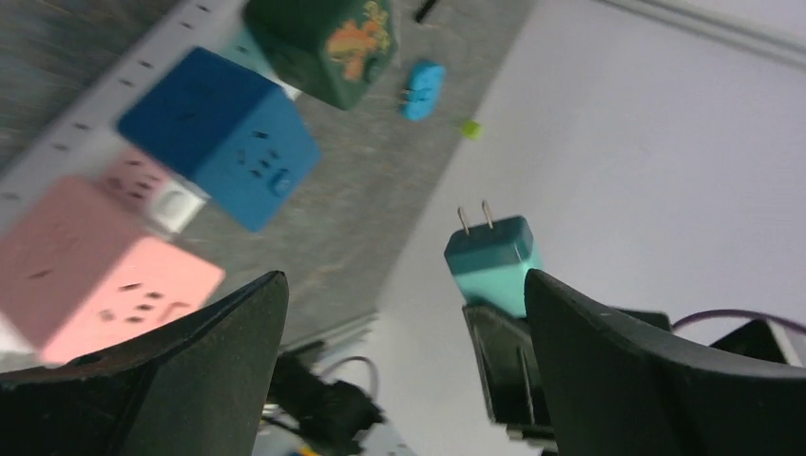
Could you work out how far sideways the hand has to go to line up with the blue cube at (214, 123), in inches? left 3.2
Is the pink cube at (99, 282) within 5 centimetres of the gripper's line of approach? Nope
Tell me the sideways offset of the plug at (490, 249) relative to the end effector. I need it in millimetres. right 40
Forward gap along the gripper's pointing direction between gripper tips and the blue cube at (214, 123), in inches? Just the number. 2.7
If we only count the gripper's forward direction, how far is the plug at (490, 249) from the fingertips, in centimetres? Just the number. 3.3
